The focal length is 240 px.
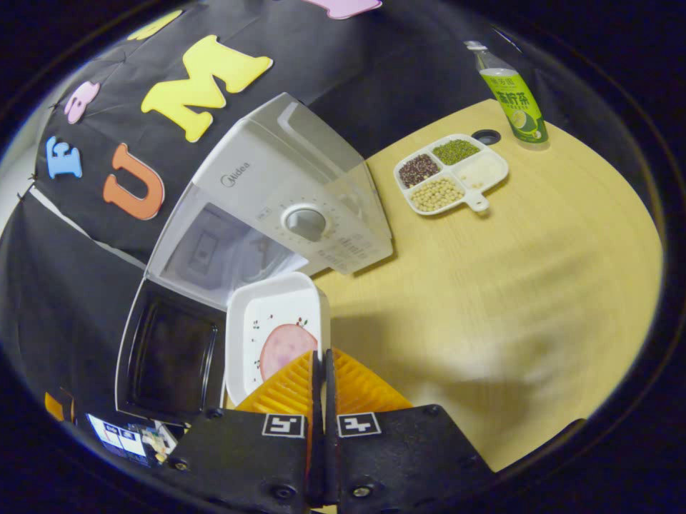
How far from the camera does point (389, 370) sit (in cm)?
21.4

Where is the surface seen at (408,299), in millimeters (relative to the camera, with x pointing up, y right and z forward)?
(-55, 76, 252)

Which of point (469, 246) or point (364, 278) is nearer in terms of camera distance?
point (469, 246)

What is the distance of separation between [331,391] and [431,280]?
19.2cm

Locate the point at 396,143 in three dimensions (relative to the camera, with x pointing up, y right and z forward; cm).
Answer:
(28.9, 12.9, 44.4)

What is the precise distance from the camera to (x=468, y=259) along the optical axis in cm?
22.7

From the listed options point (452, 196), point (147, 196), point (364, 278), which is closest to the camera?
point (452, 196)

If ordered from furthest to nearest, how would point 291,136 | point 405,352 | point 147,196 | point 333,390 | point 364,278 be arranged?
point 147,196, point 364,278, point 405,352, point 291,136, point 333,390

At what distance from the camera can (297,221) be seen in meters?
0.215

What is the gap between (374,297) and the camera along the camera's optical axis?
0.285 m

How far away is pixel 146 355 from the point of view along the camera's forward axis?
0.276 m

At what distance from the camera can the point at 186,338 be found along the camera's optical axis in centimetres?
36.4

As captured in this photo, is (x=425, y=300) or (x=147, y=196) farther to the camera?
(x=147, y=196)

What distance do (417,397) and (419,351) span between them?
0.185 ft

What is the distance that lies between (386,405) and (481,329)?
150mm

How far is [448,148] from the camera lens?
316 mm

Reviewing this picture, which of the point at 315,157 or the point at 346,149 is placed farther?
the point at 346,149

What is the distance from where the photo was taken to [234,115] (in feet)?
1.460

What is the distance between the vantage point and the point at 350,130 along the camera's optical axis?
0.508 meters

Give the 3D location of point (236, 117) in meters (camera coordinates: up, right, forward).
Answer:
(0.433, -0.269, 0.452)

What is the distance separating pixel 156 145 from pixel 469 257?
828 mm

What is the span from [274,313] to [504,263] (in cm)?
24.0

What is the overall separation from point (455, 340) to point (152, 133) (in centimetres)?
88.3
